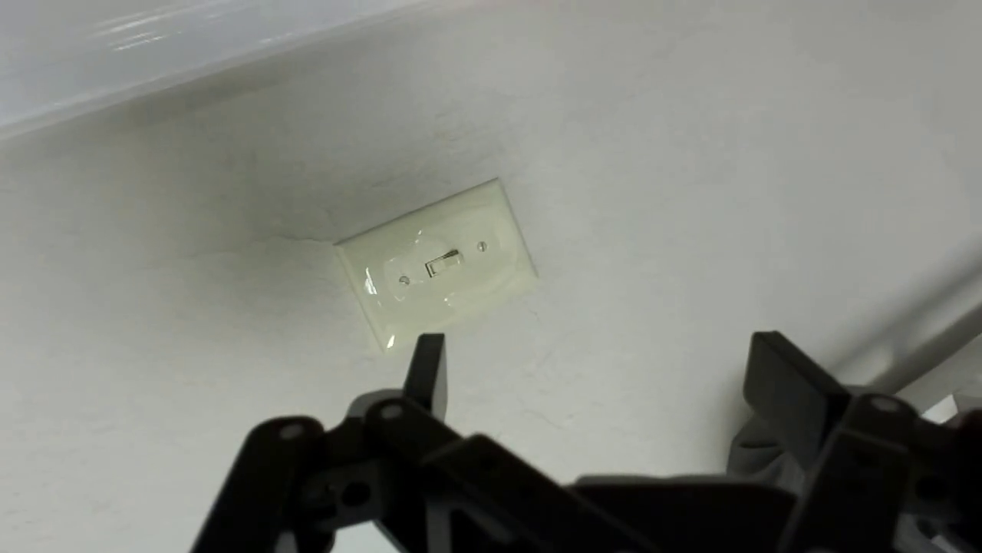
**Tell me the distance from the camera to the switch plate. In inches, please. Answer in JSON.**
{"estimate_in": 15.8}

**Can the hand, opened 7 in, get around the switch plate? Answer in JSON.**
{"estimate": true}

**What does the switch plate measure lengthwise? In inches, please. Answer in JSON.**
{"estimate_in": 4.8}

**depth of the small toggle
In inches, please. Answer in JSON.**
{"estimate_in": 15.3}

